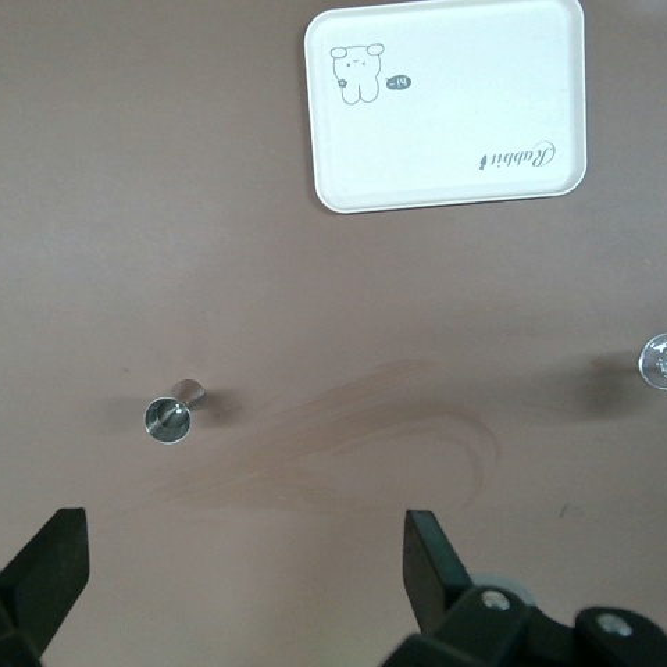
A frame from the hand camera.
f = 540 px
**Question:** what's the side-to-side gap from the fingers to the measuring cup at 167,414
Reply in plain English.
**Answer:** 10.5 cm left, more or less.

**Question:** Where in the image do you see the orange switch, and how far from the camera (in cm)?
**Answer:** I don't see any orange switch in this image.

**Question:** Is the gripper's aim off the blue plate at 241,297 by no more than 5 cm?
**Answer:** I'd need a view that shows the blue plate, and this one doesn't.

